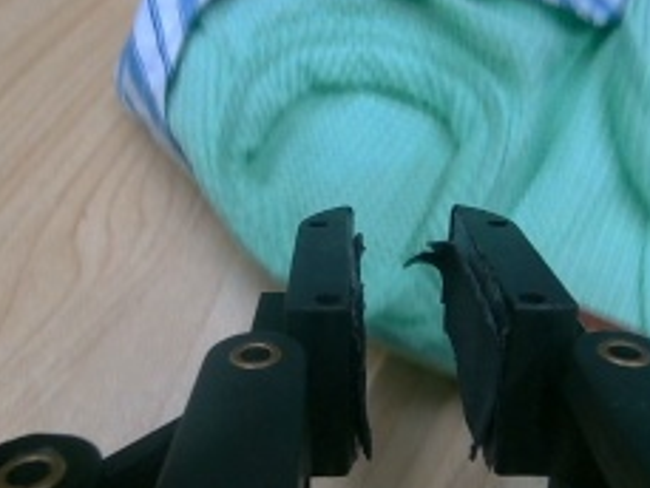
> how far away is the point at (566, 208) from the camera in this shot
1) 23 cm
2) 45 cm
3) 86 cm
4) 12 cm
4
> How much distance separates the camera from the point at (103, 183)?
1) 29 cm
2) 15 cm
2
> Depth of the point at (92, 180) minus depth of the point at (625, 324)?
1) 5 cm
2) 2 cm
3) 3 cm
1
